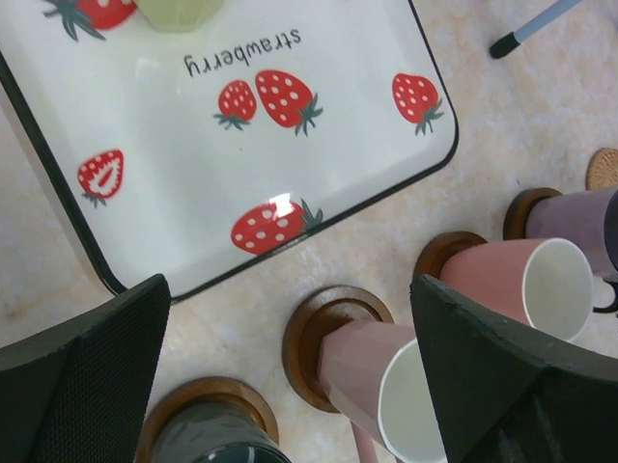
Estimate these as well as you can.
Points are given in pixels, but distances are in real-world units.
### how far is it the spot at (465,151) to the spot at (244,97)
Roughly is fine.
I'd say 10 inches.

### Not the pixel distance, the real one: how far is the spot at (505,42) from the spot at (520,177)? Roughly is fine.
6 inches

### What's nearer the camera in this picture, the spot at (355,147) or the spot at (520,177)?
The spot at (355,147) is nearer the lens.

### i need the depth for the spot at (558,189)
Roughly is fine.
Approximately 20 inches.

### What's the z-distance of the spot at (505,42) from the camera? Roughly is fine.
About 18 inches.

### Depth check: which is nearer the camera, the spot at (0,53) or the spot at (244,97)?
The spot at (0,53), I think.

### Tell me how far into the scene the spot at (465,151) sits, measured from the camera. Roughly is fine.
Estimated at 18 inches.

